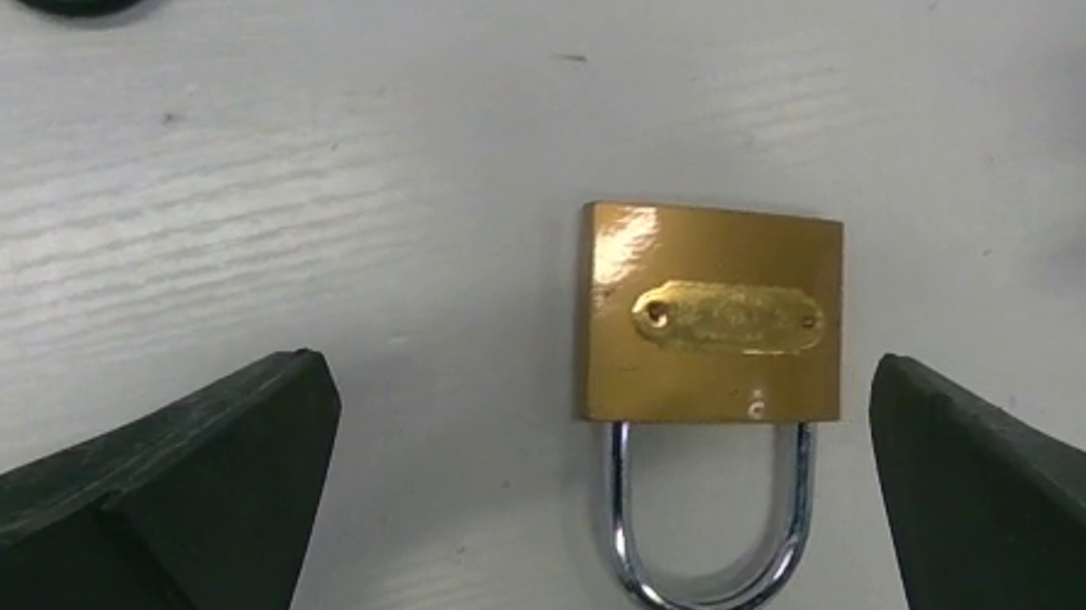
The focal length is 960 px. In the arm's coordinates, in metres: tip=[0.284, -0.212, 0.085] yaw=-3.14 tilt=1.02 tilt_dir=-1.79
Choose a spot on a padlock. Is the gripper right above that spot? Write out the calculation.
Padlock: at (716, 318)
Where the gripper would land: (497, 360)
Gap right in the picture ≈ 0.048 m
Gap up in the picture ≈ 0.011 m
Picture right, in the arm's axes = (cos(yaw), sin(yaw)) = (cos(-3.14), sin(-3.14)) = (-1.000, -0.002)
Picture up, in the arm's axes = (-sin(yaw), cos(yaw)) = (0.002, -1.000)
Move = gap right × picture right + gap up × picture up = 0.048 × (-1.000, -0.002) + 0.011 × (0.002, -1.000) = (-0.048, -0.011) m
Goal = tip + move = (0.284, -0.212) + (-0.048, -0.011) = (0.236, -0.223) m
Length of the move = √((-0.048)² + (-0.011)²) = 0.049 m
Lined up (within 0.02 m)? 0.049 ≥ 0.02, so no
